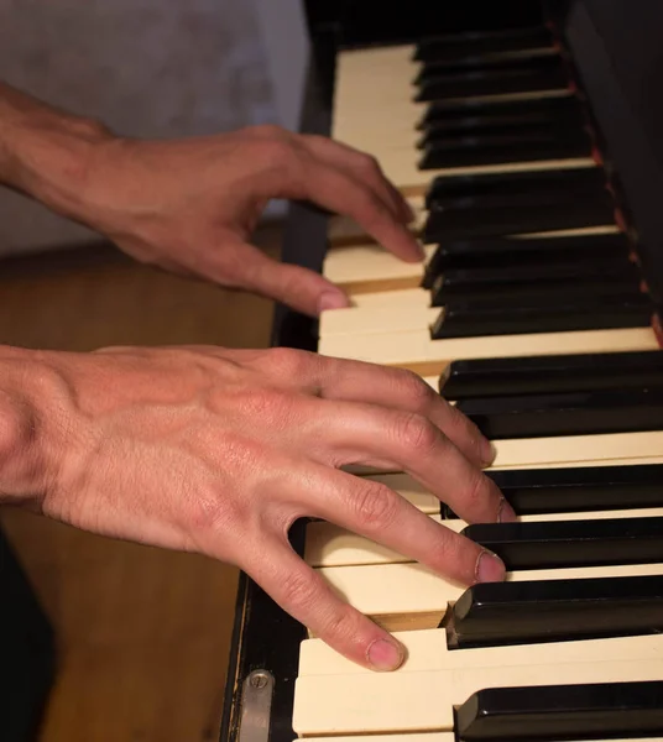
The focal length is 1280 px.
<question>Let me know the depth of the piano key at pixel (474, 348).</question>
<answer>54.6 centimeters</answer>
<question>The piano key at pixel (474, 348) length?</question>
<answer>14.5 centimeters</answer>
